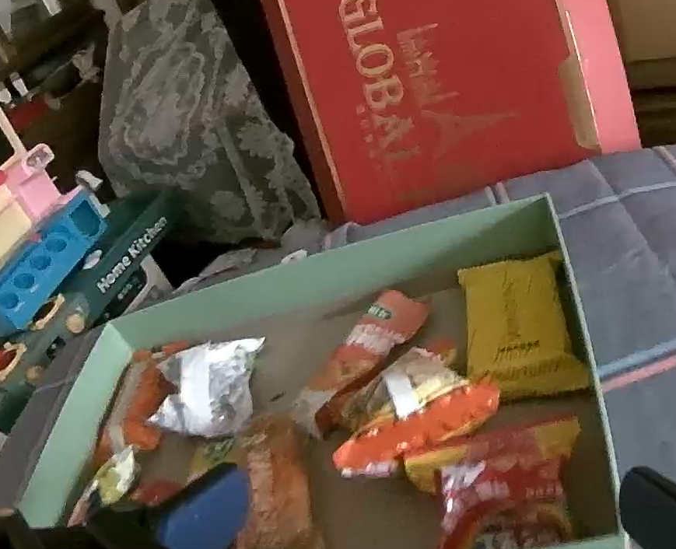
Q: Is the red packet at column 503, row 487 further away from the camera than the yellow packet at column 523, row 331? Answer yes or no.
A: No
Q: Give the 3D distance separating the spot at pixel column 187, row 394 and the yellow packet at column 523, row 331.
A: ~0.225 meters
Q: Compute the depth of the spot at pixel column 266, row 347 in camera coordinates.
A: ~0.444 meters
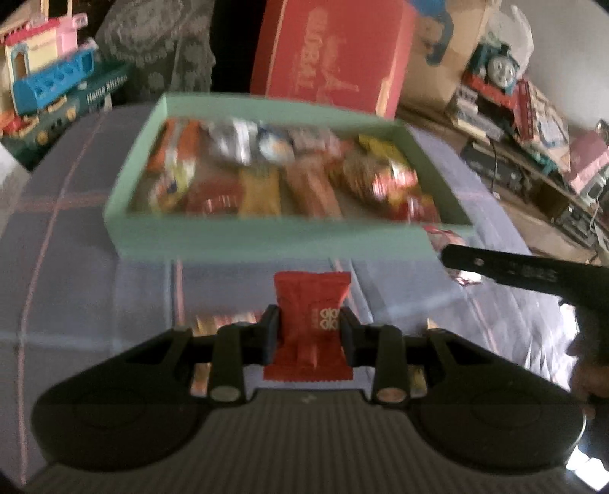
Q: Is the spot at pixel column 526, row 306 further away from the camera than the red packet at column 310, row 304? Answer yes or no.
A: Yes
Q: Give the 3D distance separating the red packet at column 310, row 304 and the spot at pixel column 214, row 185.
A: ~0.193 meters
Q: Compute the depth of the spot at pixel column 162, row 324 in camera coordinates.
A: ~0.204 meters
